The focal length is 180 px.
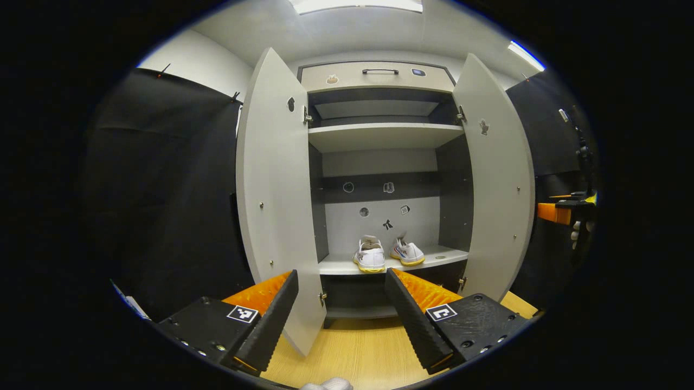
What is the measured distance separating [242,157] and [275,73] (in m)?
0.208

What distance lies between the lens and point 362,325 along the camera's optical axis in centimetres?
48.5

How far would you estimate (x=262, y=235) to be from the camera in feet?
0.693

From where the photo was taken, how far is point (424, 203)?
2.159ft

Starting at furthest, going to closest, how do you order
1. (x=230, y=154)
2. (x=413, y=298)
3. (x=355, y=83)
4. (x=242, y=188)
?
(x=230, y=154) → (x=355, y=83) → (x=242, y=188) → (x=413, y=298)

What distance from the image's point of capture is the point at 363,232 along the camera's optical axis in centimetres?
68.4

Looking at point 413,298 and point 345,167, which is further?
point 345,167

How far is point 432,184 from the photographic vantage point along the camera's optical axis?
652mm

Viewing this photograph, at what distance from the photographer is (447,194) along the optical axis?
58.2 cm

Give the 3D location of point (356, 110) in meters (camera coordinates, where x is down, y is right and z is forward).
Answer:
(-0.382, 0.042, 0.599)

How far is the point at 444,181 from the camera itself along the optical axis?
59.0 centimetres

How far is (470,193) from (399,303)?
0.469 meters

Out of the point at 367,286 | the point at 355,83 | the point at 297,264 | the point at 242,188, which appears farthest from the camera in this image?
the point at 367,286

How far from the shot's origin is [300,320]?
264mm

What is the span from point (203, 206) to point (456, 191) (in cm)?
111.3

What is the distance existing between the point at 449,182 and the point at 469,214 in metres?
0.179

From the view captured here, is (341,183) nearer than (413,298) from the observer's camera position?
No

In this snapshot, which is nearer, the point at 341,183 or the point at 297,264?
the point at 297,264

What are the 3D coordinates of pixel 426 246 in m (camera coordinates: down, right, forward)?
(0.239, 0.338, 0.640)

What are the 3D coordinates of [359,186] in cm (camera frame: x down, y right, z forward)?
(-4.4, 5.3, 68.0)

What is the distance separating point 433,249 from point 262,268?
1.940ft

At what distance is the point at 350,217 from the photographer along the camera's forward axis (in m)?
0.687

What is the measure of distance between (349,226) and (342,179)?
21.9cm
